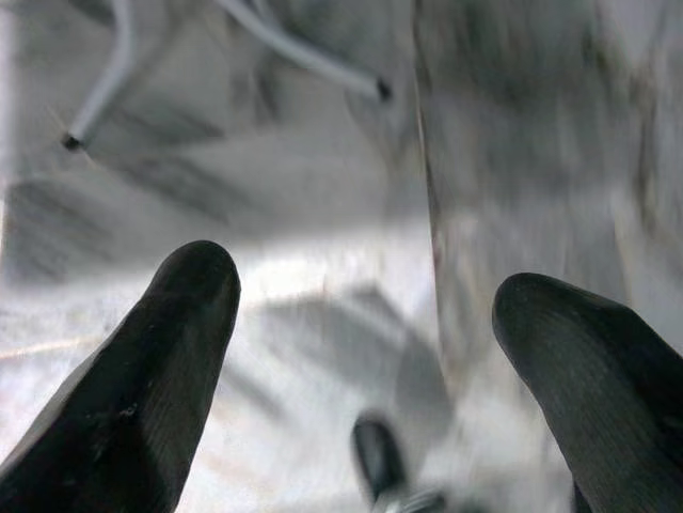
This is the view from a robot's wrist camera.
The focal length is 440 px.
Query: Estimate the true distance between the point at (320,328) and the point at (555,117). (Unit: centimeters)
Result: 58.9 cm
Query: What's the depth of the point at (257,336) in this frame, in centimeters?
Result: 70.3 cm
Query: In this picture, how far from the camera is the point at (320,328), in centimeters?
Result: 70.2 cm
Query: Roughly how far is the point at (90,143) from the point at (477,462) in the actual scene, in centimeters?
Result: 87.5 cm
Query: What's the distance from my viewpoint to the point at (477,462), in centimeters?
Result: 65.3 cm
